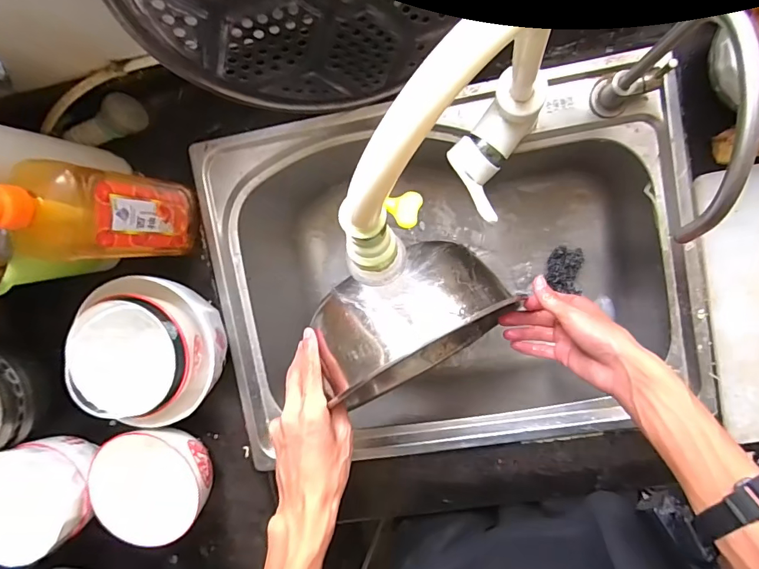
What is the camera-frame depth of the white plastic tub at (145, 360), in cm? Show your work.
Edges: (63, 351), (227, 351)
Real span across the line of sight ≈ 19.5 cm
Apparent span = 227 - 63 = 164 px
Focal length ≈ 440 px
Distance = focal length * real span / apparent span = 440 * 19.5 / 164 = 52.3 cm
